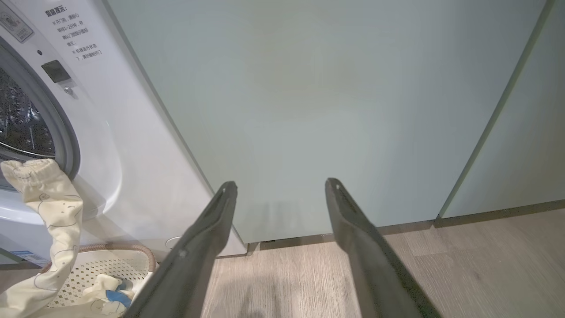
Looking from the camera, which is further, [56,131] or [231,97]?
[56,131]

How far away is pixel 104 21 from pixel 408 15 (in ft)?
0.921

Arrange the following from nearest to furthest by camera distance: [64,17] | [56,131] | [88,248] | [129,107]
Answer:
[64,17], [129,107], [56,131], [88,248]

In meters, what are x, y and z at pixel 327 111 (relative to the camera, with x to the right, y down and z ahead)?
(0.056, -0.058, 0.262)

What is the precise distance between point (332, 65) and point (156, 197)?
332 mm

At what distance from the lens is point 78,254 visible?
461 millimetres

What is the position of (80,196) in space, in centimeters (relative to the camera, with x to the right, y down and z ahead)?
(-36.2, 6.8, 37.6)

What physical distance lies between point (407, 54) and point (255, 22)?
0.519 ft

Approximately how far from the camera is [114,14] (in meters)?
0.184

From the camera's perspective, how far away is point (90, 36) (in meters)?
0.194

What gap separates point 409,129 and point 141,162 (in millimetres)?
373

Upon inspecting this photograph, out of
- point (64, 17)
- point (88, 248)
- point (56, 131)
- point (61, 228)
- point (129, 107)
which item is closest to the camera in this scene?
point (64, 17)

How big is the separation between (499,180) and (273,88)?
0.436 metres

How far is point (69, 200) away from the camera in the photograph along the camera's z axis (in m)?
0.337

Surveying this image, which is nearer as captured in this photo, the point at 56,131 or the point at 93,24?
the point at 93,24

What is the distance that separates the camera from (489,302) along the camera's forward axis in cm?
39.4

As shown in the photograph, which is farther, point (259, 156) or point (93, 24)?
point (259, 156)

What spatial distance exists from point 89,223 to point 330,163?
468 mm

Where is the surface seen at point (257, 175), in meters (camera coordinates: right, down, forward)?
(-0.036, 0.025, 0.331)

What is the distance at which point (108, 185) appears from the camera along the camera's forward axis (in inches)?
13.87

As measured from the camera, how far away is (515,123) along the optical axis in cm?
28.4

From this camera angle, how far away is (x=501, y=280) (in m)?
0.415

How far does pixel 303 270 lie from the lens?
19.62 inches
